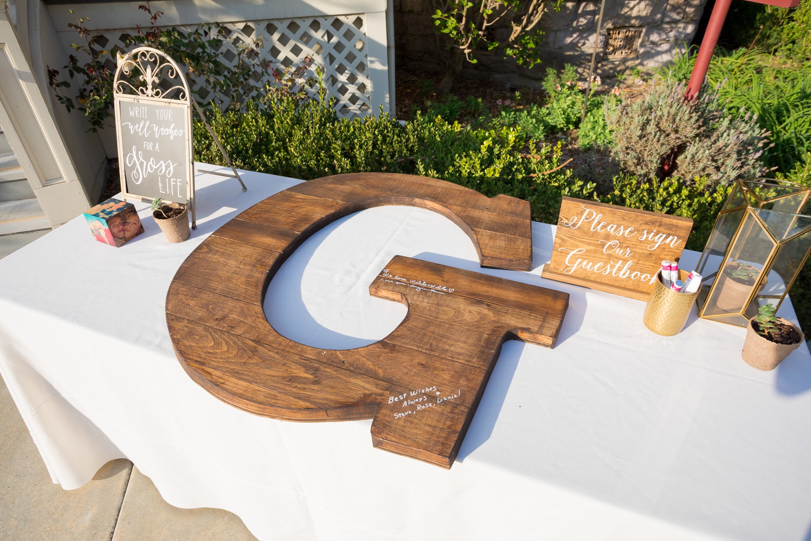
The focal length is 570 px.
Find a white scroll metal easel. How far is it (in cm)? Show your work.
Pixel: (161, 93)
Edge pixels: (134, 49), (195, 227)
Size in the image = √((195 − 134)² + (227 − 49)²) = 188 px
Physical size ≈ 40.4 cm
Depth = focal length × physical size / size in the image = 570 × 40.4 / 188 = 122.5 cm
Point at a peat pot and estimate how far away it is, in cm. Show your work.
Pixel: (767, 348)
Edge pixels: (741, 354), (804, 339)
Size in the image = √((804 − 741)² + (354 − 339)²) = 65 px
Physical size ≈ 9.1 cm
Depth = focal length × physical size / size in the image = 570 × 9.1 / 65 = 79.8 cm
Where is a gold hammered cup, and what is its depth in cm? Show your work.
Pixel: (668, 307)
Edge pixels: (657, 334), (683, 270)
Size in the image = √((683 − 657)² + (334 − 270)²) = 69 px
Physical size ≈ 10.2 cm
Depth = focal length × physical size / size in the image = 570 × 10.2 / 69 = 84.3 cm
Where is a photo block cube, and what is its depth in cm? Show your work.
Pixel: (113, 222)
Edge pixels: (84, 216), (142, 228)
Size in the image = √((142 − 84)² + (228 − 216)²) = 59 px
Physical size ≈ 11.8 cm
Depth = focal length × physical size / size in the image = 570 × 11.8 / 59 = 114.0 cm
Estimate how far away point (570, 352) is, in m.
0.862
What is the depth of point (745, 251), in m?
0.834
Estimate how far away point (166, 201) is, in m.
1.209
